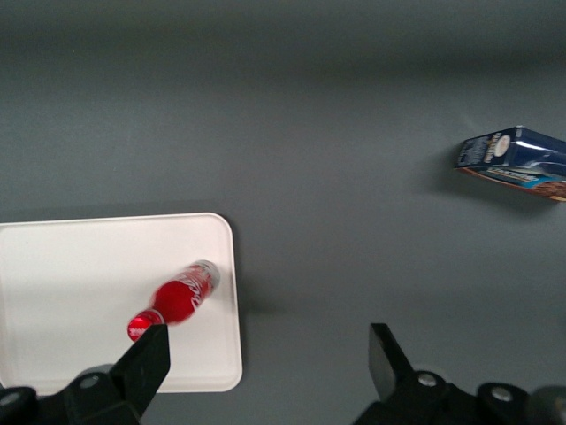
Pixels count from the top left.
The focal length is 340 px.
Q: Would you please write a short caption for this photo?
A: A robot's view of a small red bottle on a white tray, with a dark blue box off to the right on a grey surface.
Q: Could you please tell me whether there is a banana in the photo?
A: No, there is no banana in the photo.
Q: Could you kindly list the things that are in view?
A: In view are a white tray, a red bottle, a dark blue box, a grey surface and parts of a black gripper.
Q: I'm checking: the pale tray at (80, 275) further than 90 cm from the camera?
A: no
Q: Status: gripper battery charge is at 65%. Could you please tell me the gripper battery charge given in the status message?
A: The gripper battery charge is 65%.
